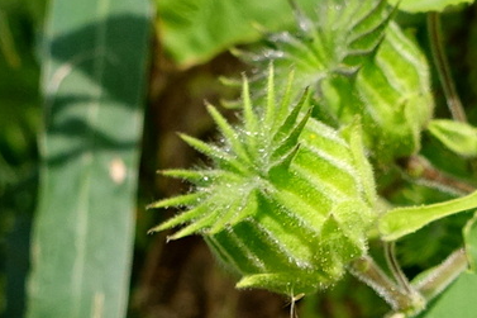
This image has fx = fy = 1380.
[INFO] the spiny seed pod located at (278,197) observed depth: 6.1in
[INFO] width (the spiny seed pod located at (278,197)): 0.8in
